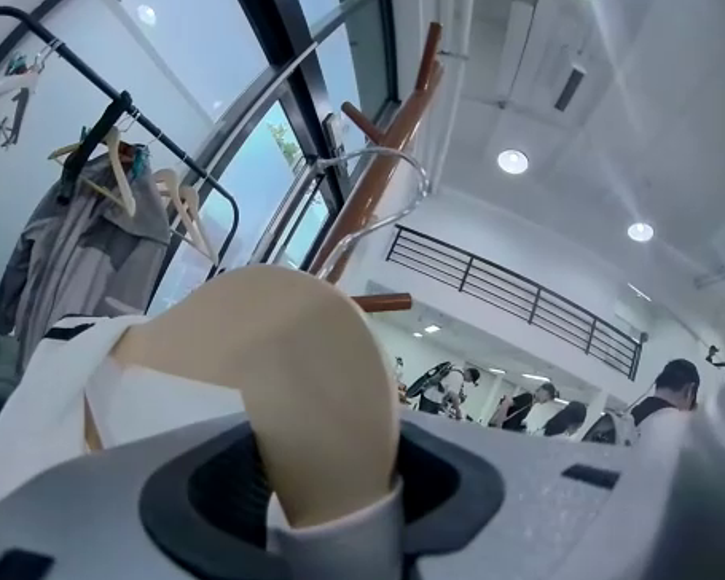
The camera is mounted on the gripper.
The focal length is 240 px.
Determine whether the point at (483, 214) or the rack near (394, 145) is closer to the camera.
the rack near (394, 145)
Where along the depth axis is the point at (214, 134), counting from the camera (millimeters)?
~921 mm
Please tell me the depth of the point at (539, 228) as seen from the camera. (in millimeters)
~4950 mm
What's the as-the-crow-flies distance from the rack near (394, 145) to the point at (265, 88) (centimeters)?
~126.5 cm
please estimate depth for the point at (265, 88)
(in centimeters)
~98.2 cm
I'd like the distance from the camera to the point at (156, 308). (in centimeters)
~98.3 cm
